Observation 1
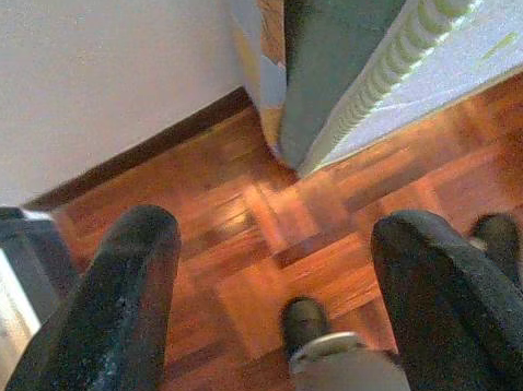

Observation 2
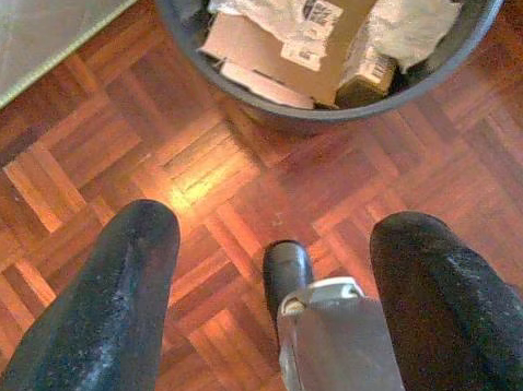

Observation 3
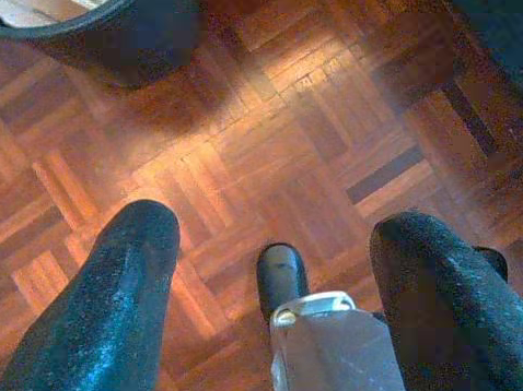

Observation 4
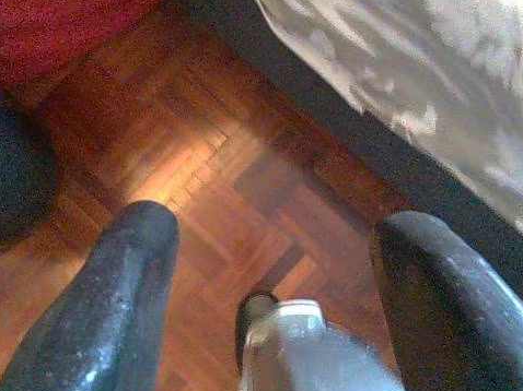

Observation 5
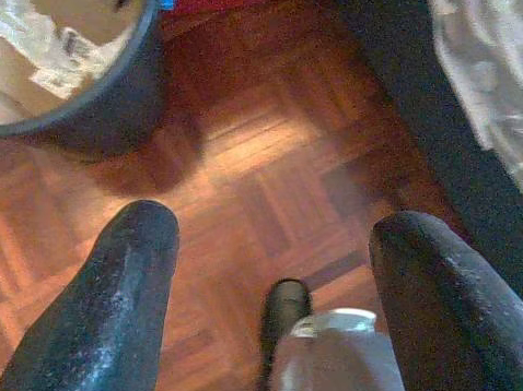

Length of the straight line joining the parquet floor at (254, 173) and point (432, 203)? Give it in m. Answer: 0.265
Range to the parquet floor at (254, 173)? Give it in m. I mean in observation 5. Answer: 0.650
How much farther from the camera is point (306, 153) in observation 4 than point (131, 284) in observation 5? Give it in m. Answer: 0.573
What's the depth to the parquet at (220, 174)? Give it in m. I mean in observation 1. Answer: 0.683
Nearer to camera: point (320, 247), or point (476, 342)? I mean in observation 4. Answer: point (476, 342)
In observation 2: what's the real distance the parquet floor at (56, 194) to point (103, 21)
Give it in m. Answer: 0.255
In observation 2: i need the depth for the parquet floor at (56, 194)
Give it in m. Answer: 0.618
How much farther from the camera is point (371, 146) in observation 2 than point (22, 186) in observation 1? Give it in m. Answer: 0.089
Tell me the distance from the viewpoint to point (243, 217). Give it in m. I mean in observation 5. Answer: 0.643
